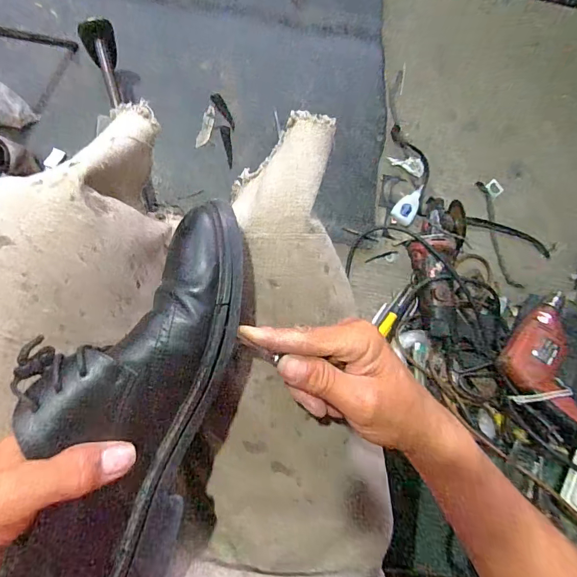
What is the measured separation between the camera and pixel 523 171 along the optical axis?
86.5 cm

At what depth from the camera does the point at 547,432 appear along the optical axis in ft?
2.283

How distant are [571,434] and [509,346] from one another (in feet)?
0.476

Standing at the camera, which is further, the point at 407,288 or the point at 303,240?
the point at 407,288

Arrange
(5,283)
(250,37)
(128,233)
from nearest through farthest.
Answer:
(5,283) < (128,233) < (250,37)

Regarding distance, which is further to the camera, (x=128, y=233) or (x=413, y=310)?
(x=413, y=310)

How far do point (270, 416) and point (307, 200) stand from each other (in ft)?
0.560

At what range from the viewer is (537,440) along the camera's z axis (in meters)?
0.686

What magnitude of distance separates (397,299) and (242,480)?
1.784 ft

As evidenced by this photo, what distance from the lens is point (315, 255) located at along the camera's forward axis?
328 mm

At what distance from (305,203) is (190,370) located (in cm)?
15.2

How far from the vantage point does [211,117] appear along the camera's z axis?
71.6cm

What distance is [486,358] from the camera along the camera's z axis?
0.766m

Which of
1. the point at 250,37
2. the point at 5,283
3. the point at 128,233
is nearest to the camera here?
the point at 5,283

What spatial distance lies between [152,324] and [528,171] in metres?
0.880

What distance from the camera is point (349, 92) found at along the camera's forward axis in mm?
801

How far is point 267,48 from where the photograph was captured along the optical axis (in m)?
0.765

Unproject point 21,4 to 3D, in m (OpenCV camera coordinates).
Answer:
(-0.489, -0.520, 0.640)

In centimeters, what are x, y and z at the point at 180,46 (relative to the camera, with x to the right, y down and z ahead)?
(-20.9, -47.0, 72.0)

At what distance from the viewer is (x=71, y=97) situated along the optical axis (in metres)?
0.681

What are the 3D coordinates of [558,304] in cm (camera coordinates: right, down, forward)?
(48.3, 2.3, 79.6)

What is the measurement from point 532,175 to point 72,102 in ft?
3.035

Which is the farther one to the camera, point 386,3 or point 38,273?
point 386,3
